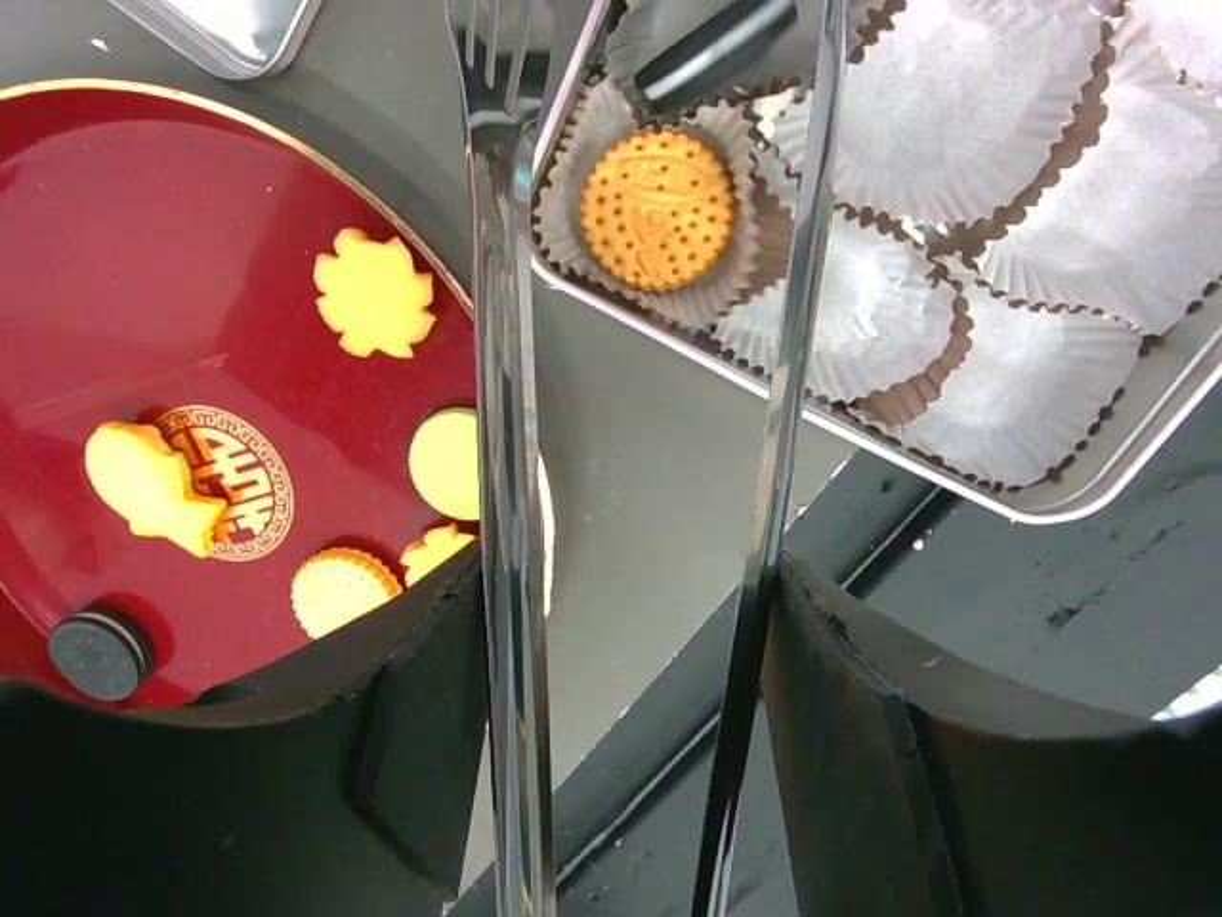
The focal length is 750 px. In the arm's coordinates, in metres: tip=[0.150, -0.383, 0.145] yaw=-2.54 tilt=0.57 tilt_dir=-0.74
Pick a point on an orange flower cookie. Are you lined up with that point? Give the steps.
Orange flower cookie: pixel (375, 300)
Spot straight below the gripper: (681, 399)
Error right in the image ≈ -0.104 m
Error up in the image ≈ 0.037 m
Image right, in the arm's axes = (cos(yaw), sin(yaw)) = (cos(-2.54), sin(-2.54)) = (-0.824, -0.566)
Image up, in the arm's axes = (-sin(yaw), cos(yaw)) = (0.566, -0.824)
Move = error right · image right + error up · image up = -0.104 · (-0.824, -0.566) + 0.037 · (0.566, -0.824) = (0.107, 0.028) m
New position = tip + move = (0.150, -0.383) + (0.107, 0.028) = (0.257, -0.355) m
Length of the move = √(0.107² + 0.028²) = 0.111 m
Lined up (within 0.02 m)? 0.111 ≥ 0.02, so no
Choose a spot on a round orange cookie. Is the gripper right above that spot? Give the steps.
Round orange cookie: pixel (659, 190)
Spot straight below the gripper: (681, 399)
Error right in the image ≈ -0.005 m
Error up in the image ≈ 0.072 m
Image right, in the arm's axes = (cos(yaw), sin(yaw)) = (cos(-2.54), sin(-2.54)) = (-0.824, -0.566)
Image up, in the arm's axes = (-sin(yaw), cos(yaw)) = (0.566, -0.824)
Move = error right · image right + error up · image up = -0.005 · (-0.824, -0.566) + 0.072 · (0.566, -0.824) = (0.045, -0.056) m
New position = tip + move = (0.150, -0.383) + (0.045, -0.056) = (0.195, -0.439) m
Length of the move = √(0.045² + (-0.056)²) = 0.072 m
Lined up (within 0.02 m)? 0.072 ≥ 0.02, so no
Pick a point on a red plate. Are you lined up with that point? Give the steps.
Red plate: pixel (167, 220)
Spot straight below the gripper: (681, 399)
Error right in the image ≈ -0.191 m
Error up in the image ≈ 0.065 m
Image right, in the arm's axes = (cos(yaw), sin(yaw)) = (cos(-2.54), sin(-2.54)) = (-0.824, -0.566)
Image up, in the arm's axes = (-sin(yaw), cos(yaw)) = (0.566, -0.824)
Move = error right · image right + error up · image up = -0.191 · (-0.824, -0.566) + 0.065 · (0.566, -0.824) = (0.194, 0.055) m
New position = tip + move = (0.150, -0.383) + (0.194, 0.055) = (0.344, -0.328) m
Length of the move = √(0.194² + 0.055²) = 0.202 m
Lined up (within 0.02 m)? 0.202 ≥ 0.02, so no
